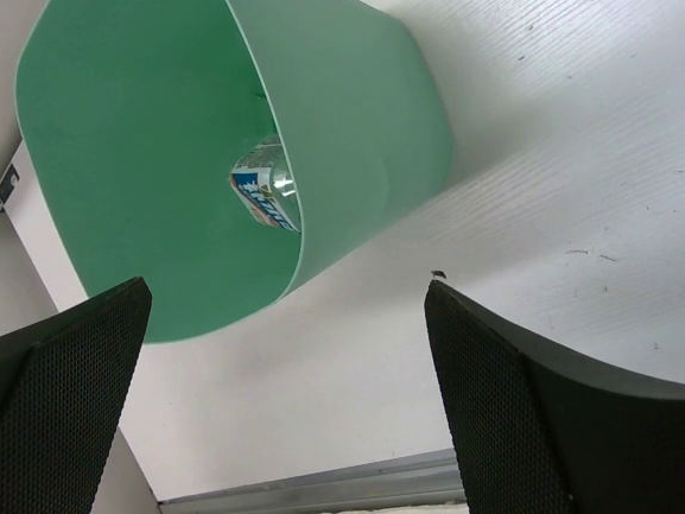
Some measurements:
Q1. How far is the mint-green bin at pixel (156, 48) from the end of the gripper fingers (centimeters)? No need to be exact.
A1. 26 cm

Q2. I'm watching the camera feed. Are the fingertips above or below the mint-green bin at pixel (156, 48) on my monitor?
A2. below

